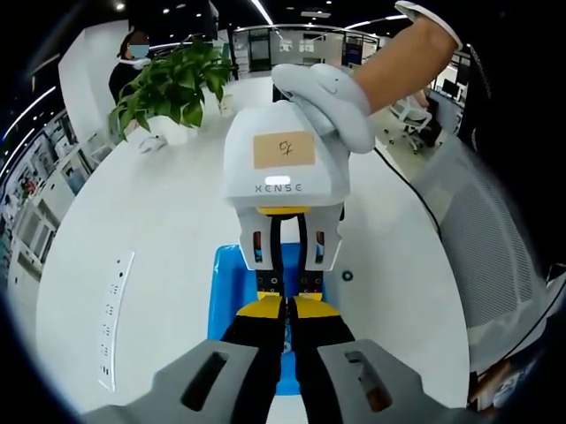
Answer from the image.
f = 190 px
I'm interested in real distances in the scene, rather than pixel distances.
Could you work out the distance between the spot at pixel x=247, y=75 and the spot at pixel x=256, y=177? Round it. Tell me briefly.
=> About 6.07 m apart.
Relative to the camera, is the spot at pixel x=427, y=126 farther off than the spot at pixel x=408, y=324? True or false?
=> True.
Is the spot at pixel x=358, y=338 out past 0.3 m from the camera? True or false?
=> False.
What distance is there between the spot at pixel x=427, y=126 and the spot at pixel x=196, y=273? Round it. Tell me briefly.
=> roughly 2.50 m
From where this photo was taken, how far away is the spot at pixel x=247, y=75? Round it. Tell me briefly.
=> It's roughly 4.41 m from the lens.
